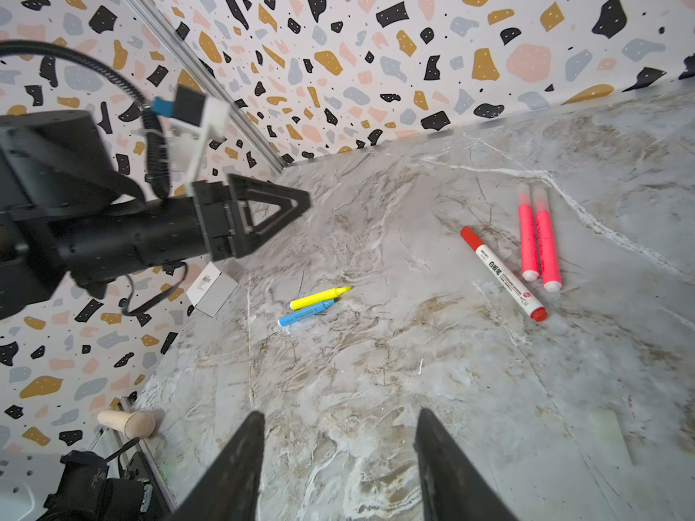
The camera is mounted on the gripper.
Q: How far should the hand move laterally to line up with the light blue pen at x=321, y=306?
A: Looks like 3.4 cm to the left.
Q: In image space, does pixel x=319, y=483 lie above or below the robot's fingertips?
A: Pixel x=319, y=483 appears below the robot's fingertips in the image.
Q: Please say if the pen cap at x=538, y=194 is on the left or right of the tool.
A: From what I can see, right.
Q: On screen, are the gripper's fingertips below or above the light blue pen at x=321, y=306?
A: In the 2D image, the gripper's fingertips are below the light blue pen at x=321, y=306.
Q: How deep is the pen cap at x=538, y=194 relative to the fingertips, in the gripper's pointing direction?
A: 31.0 cm more.
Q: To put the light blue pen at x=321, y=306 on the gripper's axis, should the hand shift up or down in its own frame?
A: The gripper should go down.
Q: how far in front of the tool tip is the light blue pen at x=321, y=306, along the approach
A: That'd be 33.0 cm.
